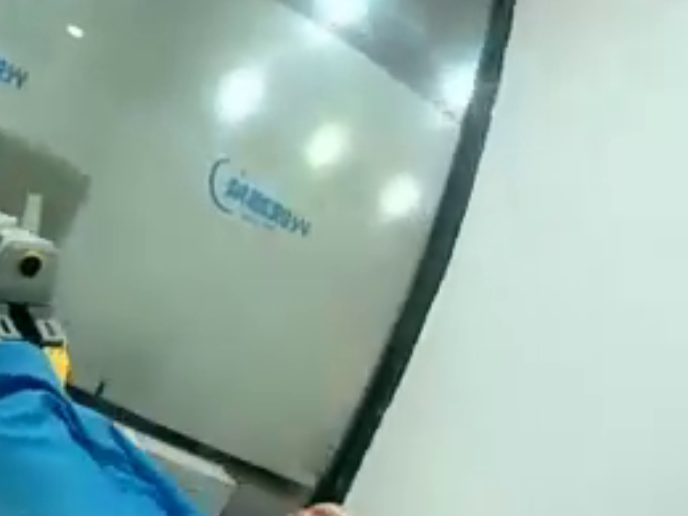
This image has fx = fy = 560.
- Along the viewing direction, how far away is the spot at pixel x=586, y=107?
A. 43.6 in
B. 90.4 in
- A
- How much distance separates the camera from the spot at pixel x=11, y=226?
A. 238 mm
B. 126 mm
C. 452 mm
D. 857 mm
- C
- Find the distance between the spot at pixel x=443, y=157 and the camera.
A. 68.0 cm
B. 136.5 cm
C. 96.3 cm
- B
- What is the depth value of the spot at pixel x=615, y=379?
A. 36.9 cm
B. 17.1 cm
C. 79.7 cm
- C
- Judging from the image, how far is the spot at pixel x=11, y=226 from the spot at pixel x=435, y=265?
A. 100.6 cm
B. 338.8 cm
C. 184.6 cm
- A
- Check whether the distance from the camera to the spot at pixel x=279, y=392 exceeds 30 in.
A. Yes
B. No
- A
